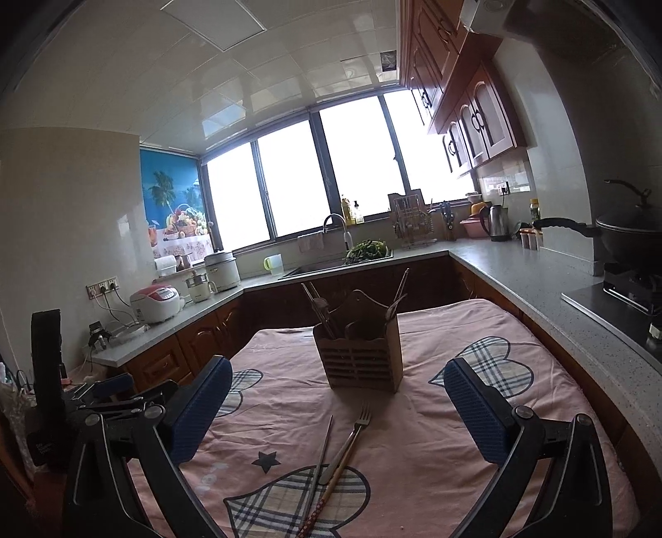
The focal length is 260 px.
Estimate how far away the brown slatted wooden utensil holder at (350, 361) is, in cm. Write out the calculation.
Physical span ~ 15.5 cm
Edges: (317, 347), (399, 338)
Span in pixels = sqrt((399 - 317)**2 + (347 - 338)**2) = 82 px
Distance = focal length * physical span / span in pixels = 260 * 15.5 / 82 = 49.1 cm
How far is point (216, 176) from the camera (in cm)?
240.4
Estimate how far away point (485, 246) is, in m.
1.280
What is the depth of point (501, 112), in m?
0.696
